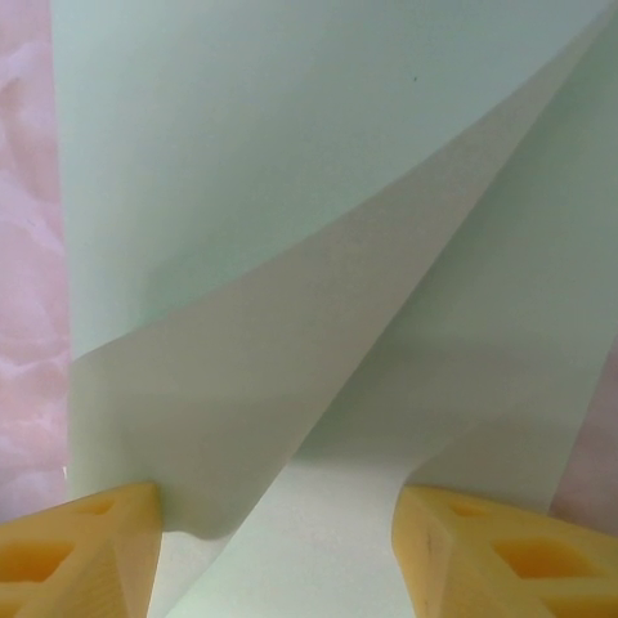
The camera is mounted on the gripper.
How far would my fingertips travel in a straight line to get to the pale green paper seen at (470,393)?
40 millimeters.
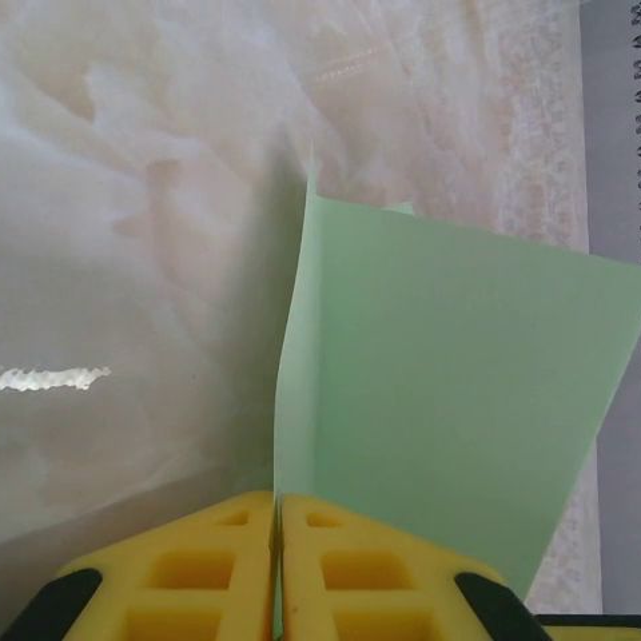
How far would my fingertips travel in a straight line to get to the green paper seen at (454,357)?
55 millimeters.
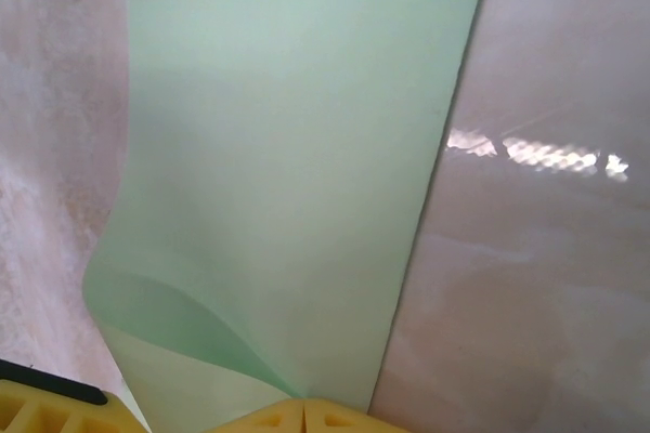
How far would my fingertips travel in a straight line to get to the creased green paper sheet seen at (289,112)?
65 millimeters.
